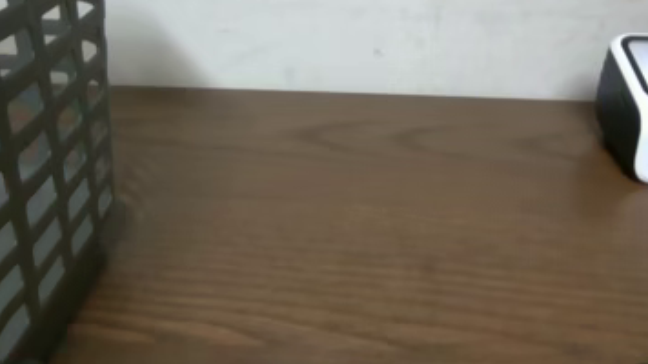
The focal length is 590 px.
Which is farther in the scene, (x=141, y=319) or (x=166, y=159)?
(x=166, y=159)

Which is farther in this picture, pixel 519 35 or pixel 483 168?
pixel 519 35

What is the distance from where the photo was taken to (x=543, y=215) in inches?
17.05

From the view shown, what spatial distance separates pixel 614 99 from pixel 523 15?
126mm

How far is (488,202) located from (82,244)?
28.5cm

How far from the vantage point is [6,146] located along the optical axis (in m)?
0.232

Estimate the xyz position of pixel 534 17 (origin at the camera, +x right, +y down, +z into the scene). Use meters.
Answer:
(0.203, -0.159, 0.567)

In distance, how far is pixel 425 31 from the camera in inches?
22.81

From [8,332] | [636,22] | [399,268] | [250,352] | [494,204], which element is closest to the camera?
[8,332]

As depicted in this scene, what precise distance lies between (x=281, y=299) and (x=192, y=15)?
0.340 meters

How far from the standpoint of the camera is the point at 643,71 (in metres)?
0.474

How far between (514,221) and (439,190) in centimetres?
6.3

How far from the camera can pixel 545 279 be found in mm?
374

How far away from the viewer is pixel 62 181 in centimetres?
28.7

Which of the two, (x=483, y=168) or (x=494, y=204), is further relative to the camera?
(x=483, y=168)

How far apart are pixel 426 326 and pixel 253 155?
231mm

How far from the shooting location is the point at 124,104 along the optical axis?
0.595 metres

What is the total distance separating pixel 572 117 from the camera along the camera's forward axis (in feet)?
1.891

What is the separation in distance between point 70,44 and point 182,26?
1.061 feet

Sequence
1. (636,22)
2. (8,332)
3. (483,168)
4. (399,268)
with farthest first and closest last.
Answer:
(636,22)
(483,168)
(399,268)
(8,332)

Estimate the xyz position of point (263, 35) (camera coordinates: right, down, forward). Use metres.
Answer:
(-0.060, -0.145, 0.589)

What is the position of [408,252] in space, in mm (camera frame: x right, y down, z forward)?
(57, 47, 398)

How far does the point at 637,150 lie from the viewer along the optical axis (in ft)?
1.485
